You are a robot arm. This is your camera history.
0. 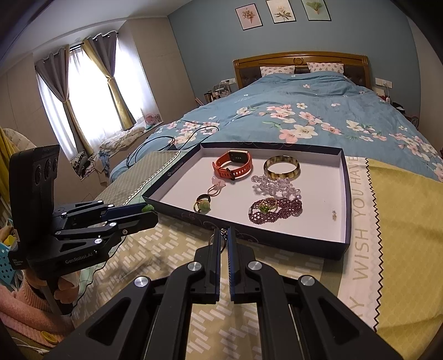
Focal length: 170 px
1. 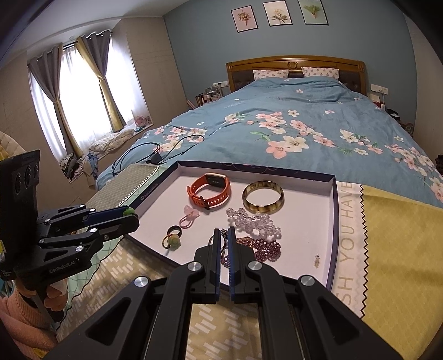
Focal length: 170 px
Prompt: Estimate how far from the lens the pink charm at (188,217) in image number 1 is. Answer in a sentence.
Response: It's roughly 25.3 cm from the lens.

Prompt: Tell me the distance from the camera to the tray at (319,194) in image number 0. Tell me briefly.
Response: 21.3 cm.

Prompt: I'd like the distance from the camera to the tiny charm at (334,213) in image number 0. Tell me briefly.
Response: 18.1 cm or so.

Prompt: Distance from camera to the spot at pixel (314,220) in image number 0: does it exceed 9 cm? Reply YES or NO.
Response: YES.

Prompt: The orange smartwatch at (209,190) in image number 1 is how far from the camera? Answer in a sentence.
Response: It's 29.4 cm away.

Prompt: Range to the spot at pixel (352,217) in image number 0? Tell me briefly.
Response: Maybe 16.8 cm.

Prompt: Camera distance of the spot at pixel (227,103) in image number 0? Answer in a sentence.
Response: The camera is 116.1 cm from the spot at pixel (227,103) in image number 0.

